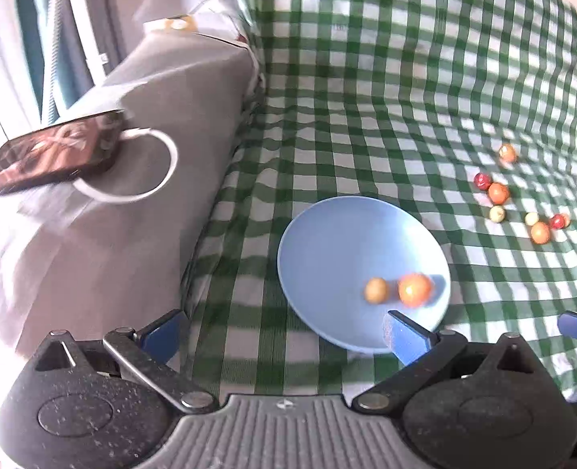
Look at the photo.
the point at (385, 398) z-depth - 6 cm
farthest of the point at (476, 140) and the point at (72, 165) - The point at (476, 140)
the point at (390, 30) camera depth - 48 cm
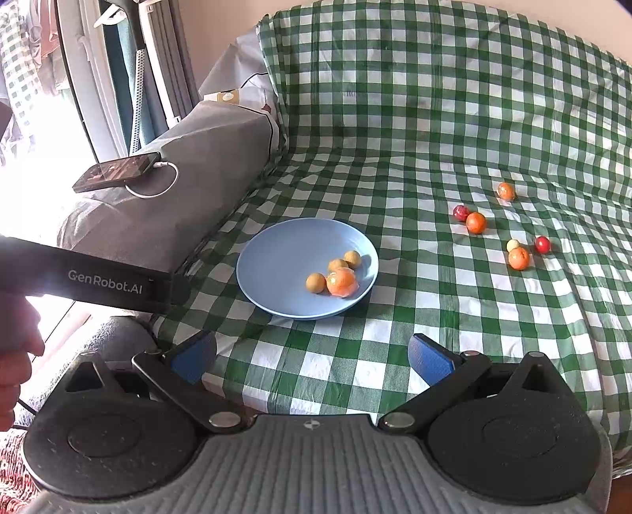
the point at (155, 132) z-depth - 83 cm
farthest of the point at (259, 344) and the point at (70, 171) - The point at (70, 171)
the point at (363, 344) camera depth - 33 cm
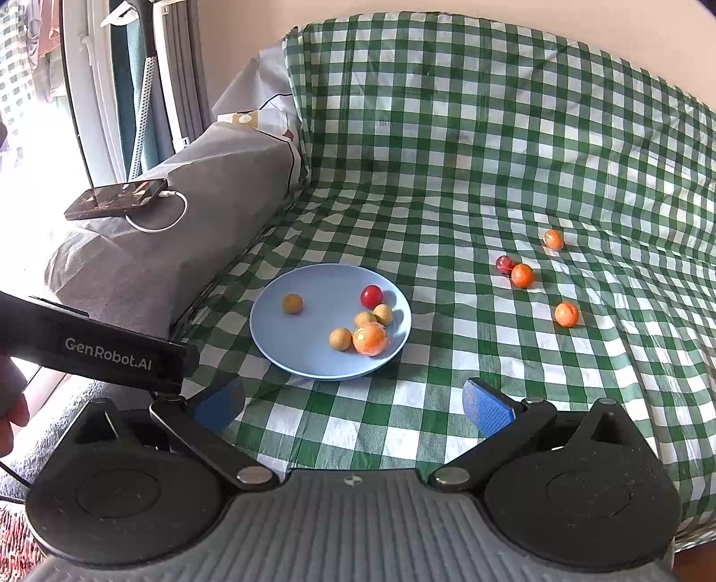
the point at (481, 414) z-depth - 11 cm
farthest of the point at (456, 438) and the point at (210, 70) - The point at (210, 70)
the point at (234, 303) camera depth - 44 cm
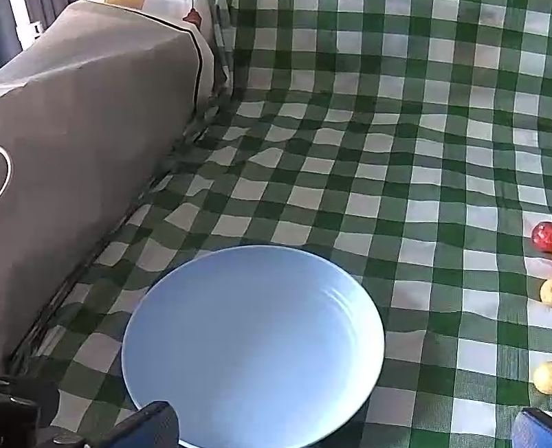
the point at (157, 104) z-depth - 54 cm
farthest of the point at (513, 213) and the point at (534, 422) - The point at (513, 213)
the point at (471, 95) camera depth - 63 cm
